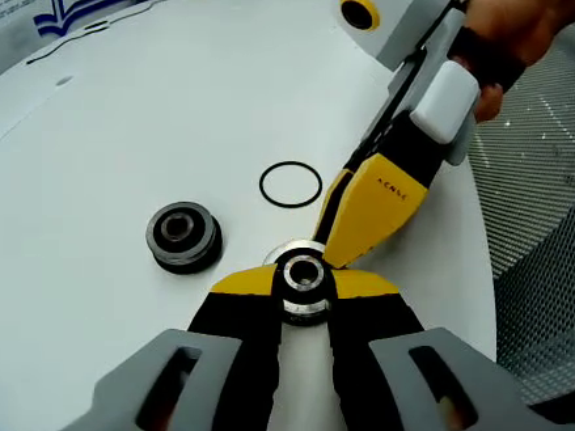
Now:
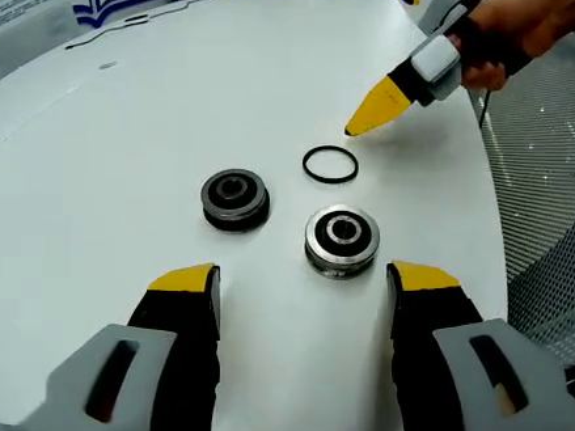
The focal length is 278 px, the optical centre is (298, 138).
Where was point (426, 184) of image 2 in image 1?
hidden
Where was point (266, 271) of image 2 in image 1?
hidden
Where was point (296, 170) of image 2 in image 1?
[253, 194]
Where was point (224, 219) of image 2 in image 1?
[173, 264]
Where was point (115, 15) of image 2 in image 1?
[79, 21]
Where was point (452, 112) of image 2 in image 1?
hidden
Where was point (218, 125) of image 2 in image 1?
[169, 145]
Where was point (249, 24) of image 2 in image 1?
[208, 24]
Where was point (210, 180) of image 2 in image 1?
[155, 216]
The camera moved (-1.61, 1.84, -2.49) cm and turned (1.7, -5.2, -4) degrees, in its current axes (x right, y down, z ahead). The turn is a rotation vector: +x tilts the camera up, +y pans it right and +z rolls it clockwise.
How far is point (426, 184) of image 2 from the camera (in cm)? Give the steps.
In image 1: hidden, so can't triangulate
Estimated depth ≈ 20.2 cm
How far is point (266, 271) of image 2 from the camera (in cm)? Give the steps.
In image 1: hidden, so can't triangulate
Estimated depth ≈ 14.3 cm
